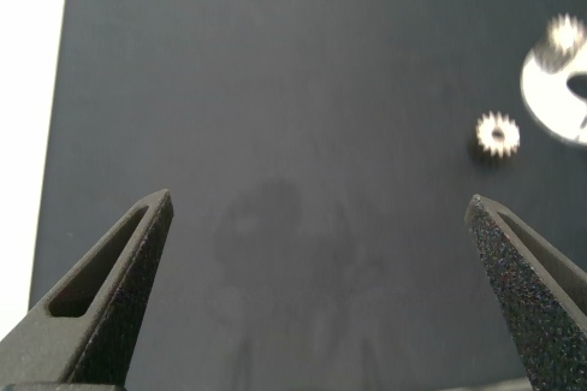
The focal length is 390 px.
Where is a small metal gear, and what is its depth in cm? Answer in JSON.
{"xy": [497, 126], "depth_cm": 38.9}
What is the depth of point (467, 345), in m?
0.341
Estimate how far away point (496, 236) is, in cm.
10.9
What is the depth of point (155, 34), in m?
0.484
